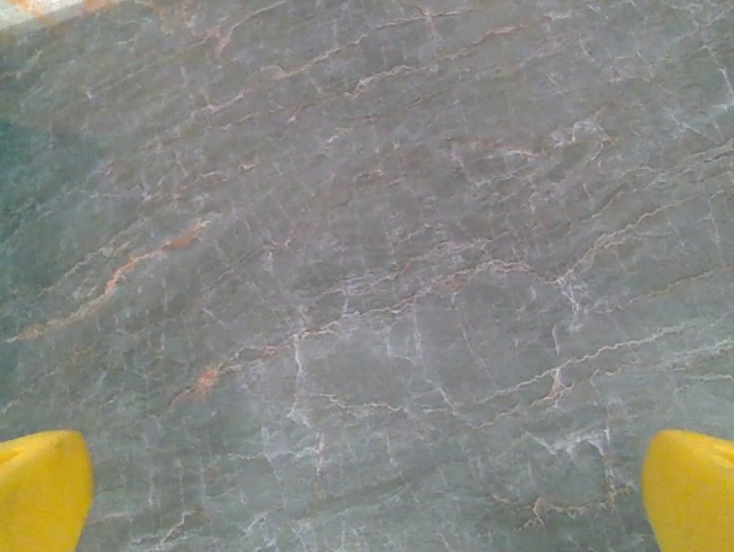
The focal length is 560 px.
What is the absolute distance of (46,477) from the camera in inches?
3.25

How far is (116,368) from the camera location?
357 mm

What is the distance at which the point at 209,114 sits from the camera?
40.1cm

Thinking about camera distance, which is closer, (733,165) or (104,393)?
(733,165)

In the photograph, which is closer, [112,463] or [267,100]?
[112,463]

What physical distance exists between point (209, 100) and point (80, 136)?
12.9 centimetres

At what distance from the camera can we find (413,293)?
29.7 centimetres

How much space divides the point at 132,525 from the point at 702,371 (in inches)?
11.94

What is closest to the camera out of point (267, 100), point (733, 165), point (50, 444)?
point (50, 444)

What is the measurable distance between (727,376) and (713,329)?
0.066ft

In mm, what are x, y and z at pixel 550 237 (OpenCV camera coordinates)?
(92, -19, 279)

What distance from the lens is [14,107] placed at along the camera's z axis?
19.81 inches

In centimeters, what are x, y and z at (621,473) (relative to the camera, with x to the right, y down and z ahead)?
(10.7, 8.3, 23.6)

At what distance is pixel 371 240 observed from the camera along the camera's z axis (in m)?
0.316

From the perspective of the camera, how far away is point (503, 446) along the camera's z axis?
0.843ft

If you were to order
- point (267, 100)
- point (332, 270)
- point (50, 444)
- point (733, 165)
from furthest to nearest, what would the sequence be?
point (267, 100) → point (332, 270) → point (733, 165) → point (50, 444)

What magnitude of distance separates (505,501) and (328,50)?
299mm

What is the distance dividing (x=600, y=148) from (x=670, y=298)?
3.33 inches

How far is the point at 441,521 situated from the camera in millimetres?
257

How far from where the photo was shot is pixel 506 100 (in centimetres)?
31.2

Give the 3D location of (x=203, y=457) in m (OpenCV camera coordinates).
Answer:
(-0.091, 0.101, 0.313)

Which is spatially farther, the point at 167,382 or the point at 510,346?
the point at 167,382

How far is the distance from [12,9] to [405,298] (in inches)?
20.90
